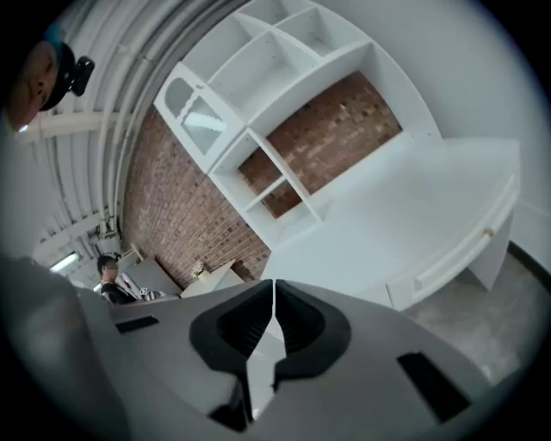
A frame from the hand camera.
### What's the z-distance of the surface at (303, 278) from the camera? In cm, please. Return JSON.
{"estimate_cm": 33.1}

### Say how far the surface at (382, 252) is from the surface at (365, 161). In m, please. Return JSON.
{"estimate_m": 0.572}

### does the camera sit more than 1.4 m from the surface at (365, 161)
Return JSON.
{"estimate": false}

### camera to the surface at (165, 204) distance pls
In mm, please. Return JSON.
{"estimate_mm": 1095}

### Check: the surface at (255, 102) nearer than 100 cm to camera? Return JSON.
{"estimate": true}

